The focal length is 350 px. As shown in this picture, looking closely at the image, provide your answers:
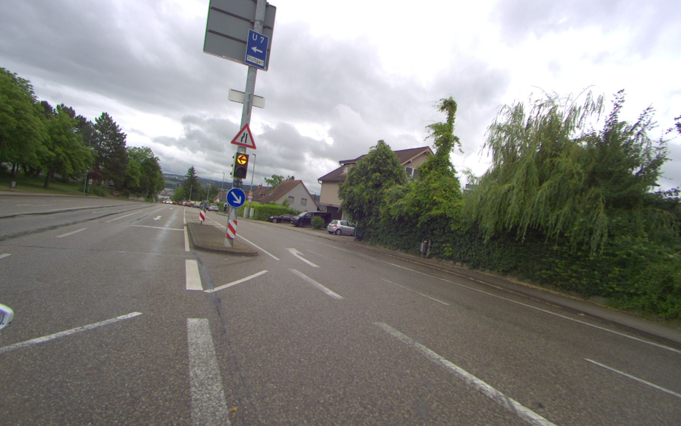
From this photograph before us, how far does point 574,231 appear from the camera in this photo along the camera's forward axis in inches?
470

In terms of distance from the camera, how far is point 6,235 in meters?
8.89

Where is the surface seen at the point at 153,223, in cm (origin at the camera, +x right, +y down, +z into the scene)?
(-995, 3, 1848)

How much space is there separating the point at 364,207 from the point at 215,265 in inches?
725

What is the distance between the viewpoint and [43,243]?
27.4 feet

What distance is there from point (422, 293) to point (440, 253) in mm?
11225

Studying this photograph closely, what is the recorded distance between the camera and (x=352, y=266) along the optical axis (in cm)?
1260

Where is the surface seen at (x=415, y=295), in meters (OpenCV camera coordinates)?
(1.81, 1.74, 8.69)

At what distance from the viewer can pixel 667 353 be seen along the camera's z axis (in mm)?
6670

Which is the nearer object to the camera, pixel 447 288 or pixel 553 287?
pixel 447 288

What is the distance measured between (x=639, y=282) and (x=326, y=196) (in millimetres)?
37238

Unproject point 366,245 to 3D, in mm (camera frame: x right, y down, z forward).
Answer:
(1785, 1621, 25605)

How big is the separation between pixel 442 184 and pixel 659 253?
1014 cm

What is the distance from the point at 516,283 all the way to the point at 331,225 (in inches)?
854

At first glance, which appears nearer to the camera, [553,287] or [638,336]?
[638,336]

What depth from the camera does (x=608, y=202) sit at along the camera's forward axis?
43.1 ft

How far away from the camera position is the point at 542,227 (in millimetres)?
13649

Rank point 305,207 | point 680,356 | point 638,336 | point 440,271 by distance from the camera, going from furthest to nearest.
point 305,207 > point 440,271 > point 638,336 > point 680,356

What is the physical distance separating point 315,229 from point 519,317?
106 ft

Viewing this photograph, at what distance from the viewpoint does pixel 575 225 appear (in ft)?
39.8

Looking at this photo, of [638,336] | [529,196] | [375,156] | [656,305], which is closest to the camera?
[638,336]

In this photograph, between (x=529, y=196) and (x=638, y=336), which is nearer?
(x=638, y=336)

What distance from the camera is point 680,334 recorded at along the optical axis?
834cm
